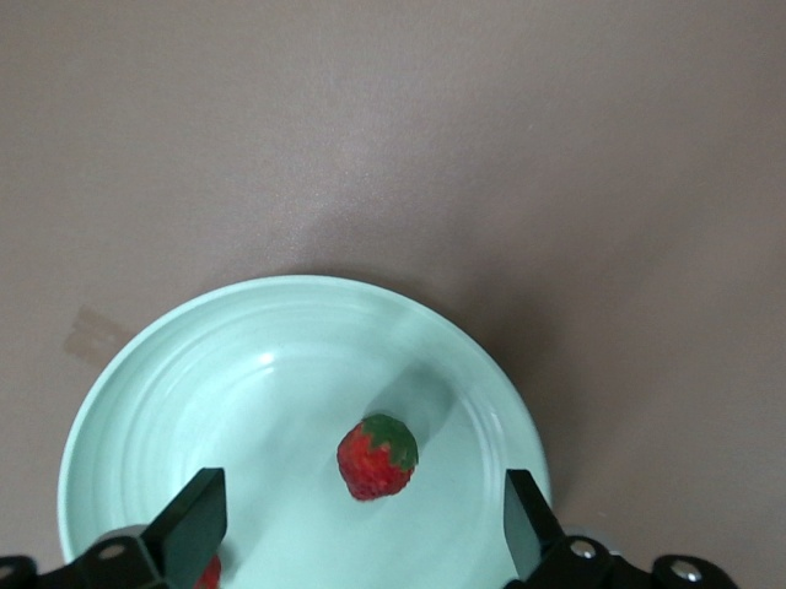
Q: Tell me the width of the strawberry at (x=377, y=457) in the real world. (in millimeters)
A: 32 mm
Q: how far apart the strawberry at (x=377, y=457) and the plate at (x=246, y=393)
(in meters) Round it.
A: 0.07 m
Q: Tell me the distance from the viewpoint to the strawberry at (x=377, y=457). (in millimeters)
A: 184 mm
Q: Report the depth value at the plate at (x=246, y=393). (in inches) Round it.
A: 8 in
